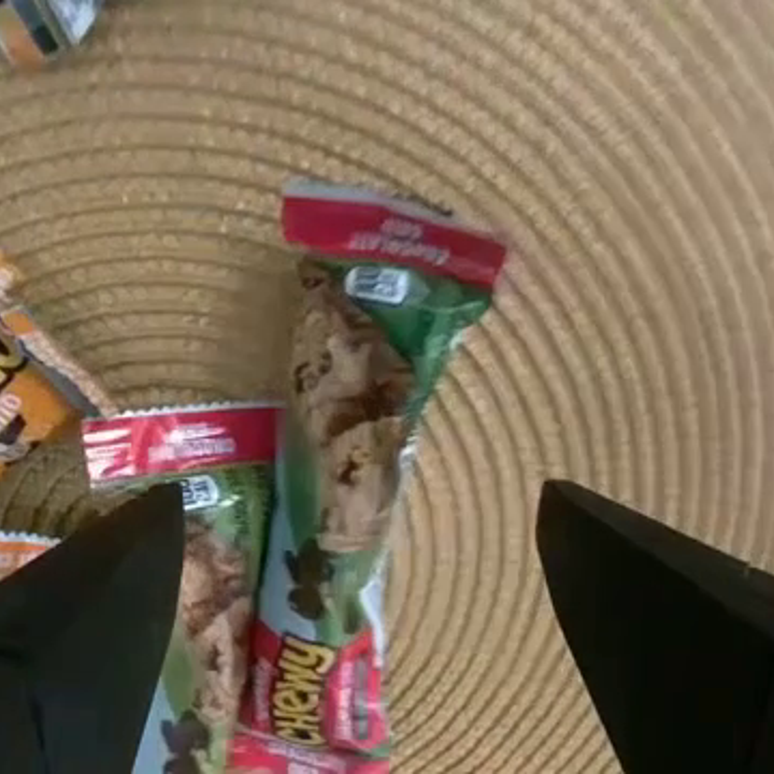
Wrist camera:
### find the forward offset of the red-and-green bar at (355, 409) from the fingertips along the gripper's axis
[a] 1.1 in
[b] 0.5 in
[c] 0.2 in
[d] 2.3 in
[a]

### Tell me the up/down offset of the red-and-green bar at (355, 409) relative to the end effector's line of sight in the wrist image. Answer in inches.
0.2 in up

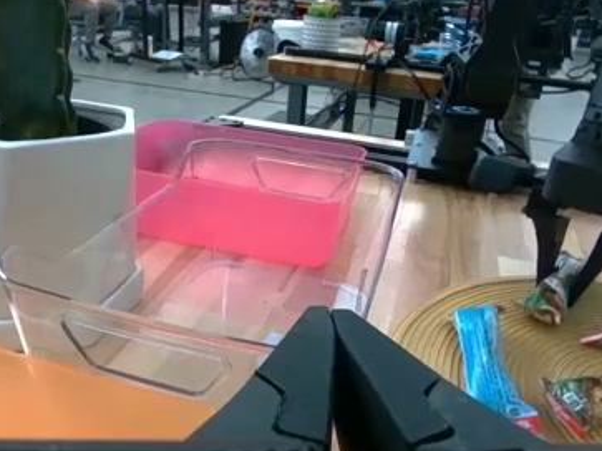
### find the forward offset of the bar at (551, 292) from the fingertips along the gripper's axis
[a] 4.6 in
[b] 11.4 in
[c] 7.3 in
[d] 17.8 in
[b]

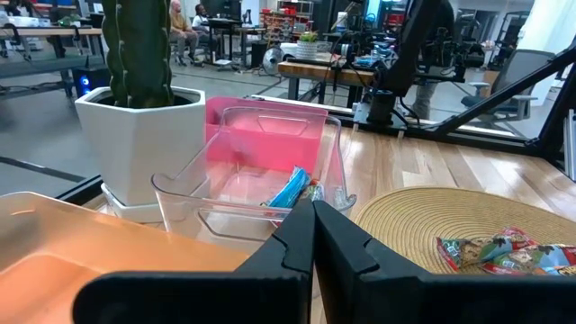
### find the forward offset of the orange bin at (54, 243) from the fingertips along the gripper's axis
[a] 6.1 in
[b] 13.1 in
[a]

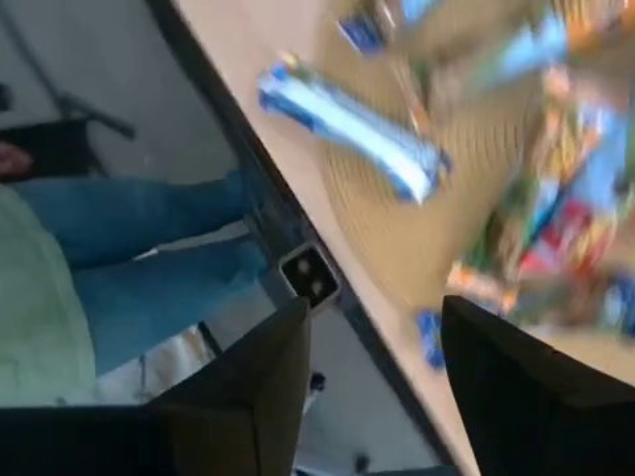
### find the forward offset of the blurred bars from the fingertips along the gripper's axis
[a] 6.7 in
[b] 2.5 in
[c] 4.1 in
[a]

